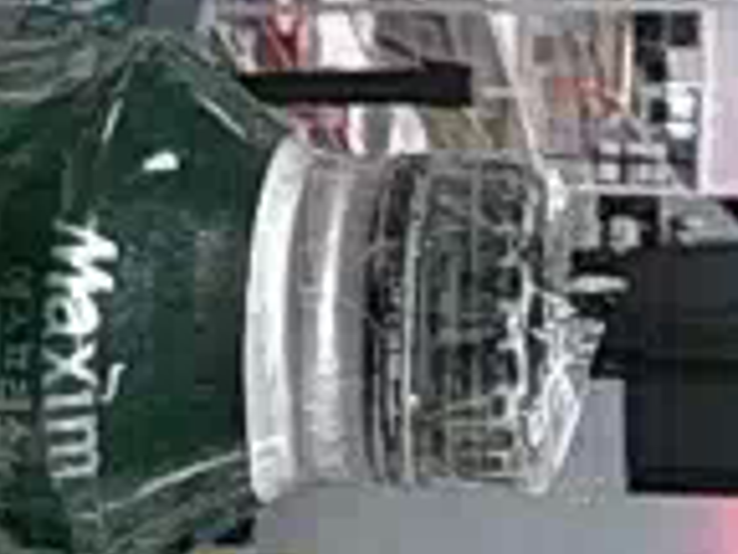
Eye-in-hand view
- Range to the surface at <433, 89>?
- 1.84 m
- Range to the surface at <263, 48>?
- 2.19 m
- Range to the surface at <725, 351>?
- 1.34 m
